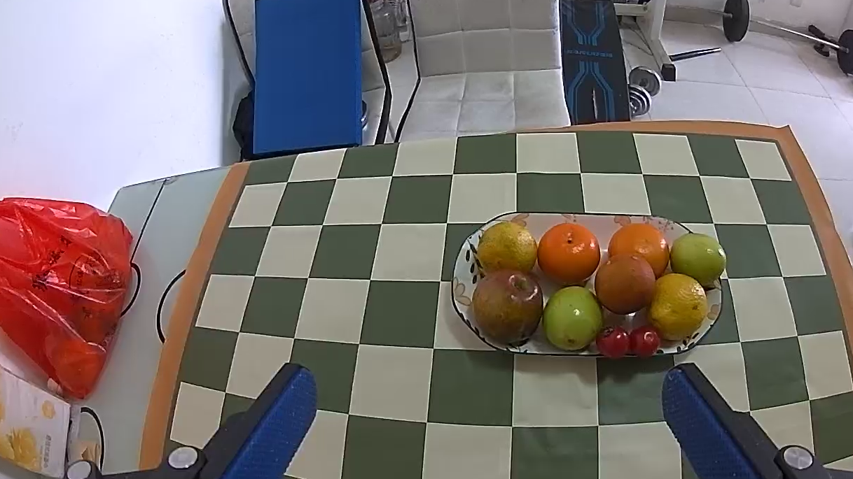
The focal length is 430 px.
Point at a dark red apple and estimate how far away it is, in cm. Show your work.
Location: (507, 304)
Edge pixels: (495, 341), (518, 271)
Apparent size = sqrt((518 - 495)^2 + (341 - 271)^2) = 74 px
Real size ≈ 6.5 cm
Depth = focal length * real size / apparent size = 430 * 6.5 / 74 = 37.8 cm
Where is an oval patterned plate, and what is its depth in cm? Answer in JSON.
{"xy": [712, 317], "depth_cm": 37.6}
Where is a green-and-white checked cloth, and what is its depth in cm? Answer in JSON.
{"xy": [484, 439], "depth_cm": 36.1}
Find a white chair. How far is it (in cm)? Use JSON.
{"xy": [484, 33], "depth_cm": 104.6}
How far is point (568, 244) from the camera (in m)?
0.402
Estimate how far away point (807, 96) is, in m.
1.658
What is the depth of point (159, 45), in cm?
68.2
